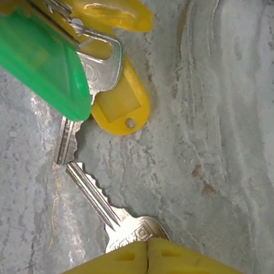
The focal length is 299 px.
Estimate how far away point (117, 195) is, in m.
0.115
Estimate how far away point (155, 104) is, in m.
0.115
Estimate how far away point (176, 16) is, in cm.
11.6
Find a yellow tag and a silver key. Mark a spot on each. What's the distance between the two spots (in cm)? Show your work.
Yellow tag: pixel (120, 104), depth: about 11.1 cm
Silver key: pixel (94, 188), depth: about 11.6 cm
Gap across the image: about 3.4 cm
Depth gap = 11.6 - 11.1 = 0.5 cm
Straight-line distance = sqrt(gap across the image^2 + depth gap^2) = sqrt(3.4^2 + 0.5^2) = 3.4 cm
